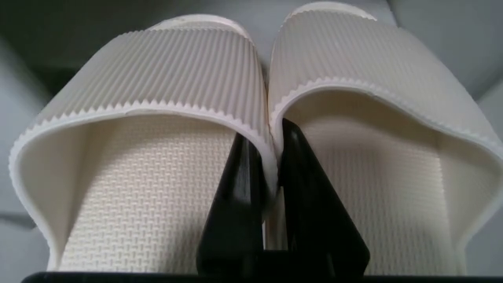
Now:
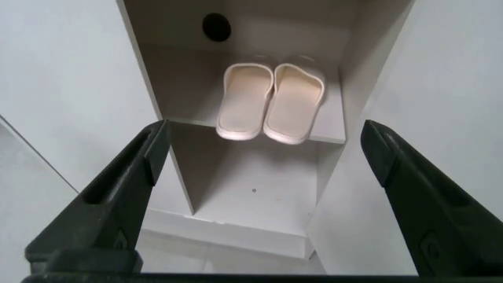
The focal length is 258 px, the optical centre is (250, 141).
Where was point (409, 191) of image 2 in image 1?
on the gripper
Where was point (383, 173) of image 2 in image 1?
on the gripper
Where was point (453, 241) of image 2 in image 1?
on the gripper
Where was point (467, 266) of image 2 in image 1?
on the gripper
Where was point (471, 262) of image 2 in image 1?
on the gripper
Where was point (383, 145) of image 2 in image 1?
on the gripper
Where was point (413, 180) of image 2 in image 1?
on the gripper
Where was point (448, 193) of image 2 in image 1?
on the gripper
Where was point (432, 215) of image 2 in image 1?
on the gripper
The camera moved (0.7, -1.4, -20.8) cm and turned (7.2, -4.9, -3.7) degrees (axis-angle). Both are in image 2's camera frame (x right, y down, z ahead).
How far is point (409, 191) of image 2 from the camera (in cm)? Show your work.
In image 1: it moves with the camera, so can't triangulate
Estimated depth ≈ 9.2 cm
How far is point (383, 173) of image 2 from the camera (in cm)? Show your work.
In image 1: it moves with the camera, so can't triangulate
Estimated depth ≈ 10.7 cm
